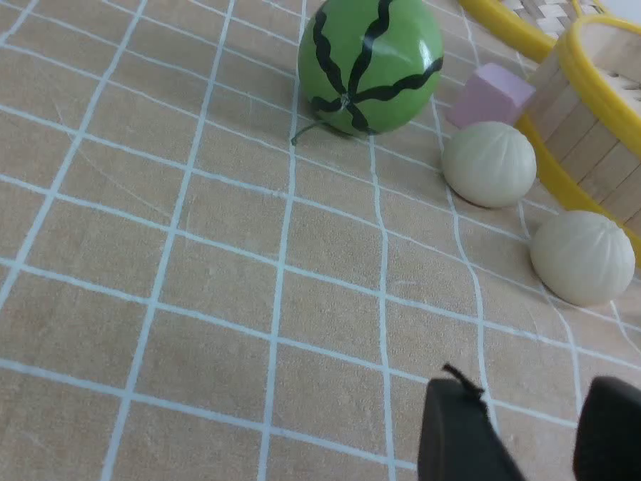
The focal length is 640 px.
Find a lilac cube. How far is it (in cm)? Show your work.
Pixel: (492, 93)
Edge pixels: (464, 87), (518, 119)
Span in the image = sqrt((518 - 464)**2 + (119 - 87)**2) = 63 px
Real span ~ 3.7 cm
Distance = focal length * real span / span in the image = 640 * 3.7 / 63 = 37.6 cm
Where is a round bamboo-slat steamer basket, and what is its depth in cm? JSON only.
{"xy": [594, 164], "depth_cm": 37.7}
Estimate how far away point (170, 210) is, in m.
0.254
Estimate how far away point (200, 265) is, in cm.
24.0
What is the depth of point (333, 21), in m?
0.300
